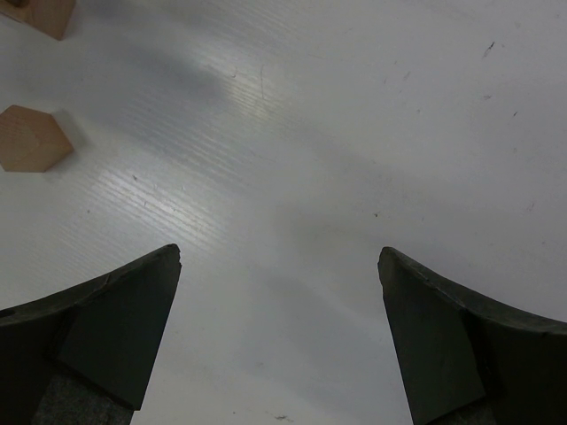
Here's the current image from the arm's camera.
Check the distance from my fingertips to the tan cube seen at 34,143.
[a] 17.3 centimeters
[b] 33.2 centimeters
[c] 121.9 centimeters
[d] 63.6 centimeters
[a] 17.3 centimeters

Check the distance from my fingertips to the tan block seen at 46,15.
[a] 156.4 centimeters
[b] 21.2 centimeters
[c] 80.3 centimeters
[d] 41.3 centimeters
[b] 21.2 centimeters

